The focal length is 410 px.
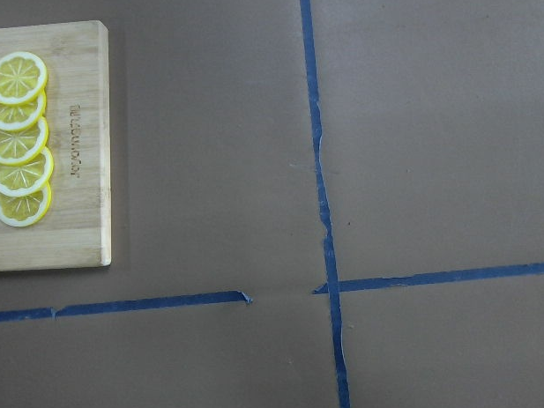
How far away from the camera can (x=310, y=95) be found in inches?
15.69

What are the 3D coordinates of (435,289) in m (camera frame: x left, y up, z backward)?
(-0.150, -0.079, -0.376)

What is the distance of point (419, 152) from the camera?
387mm

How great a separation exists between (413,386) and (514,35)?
0.347m

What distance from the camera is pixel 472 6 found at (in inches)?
15.60

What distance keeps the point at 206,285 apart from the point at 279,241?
0.265 ft

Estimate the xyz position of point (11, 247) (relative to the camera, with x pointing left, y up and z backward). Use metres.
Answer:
(0.248, -0.041, -0.388)

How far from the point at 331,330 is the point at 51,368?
10.64 inches

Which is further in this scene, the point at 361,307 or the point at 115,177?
the point at 115,177

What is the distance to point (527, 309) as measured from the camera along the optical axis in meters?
0.370

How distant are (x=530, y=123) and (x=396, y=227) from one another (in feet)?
0.529

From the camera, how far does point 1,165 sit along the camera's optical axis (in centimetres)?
38.6

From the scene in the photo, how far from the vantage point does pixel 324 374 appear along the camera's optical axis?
1.234 ft

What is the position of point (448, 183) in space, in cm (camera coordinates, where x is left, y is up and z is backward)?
(-16.6, 1.9, -38.3)

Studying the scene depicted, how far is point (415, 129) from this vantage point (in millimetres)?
390

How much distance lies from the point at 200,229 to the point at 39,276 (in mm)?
165

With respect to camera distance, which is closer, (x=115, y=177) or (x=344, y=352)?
(x=344, y=352)

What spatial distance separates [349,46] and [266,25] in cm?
8.6

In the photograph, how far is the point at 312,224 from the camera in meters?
0.388

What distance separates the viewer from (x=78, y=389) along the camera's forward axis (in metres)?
0.389
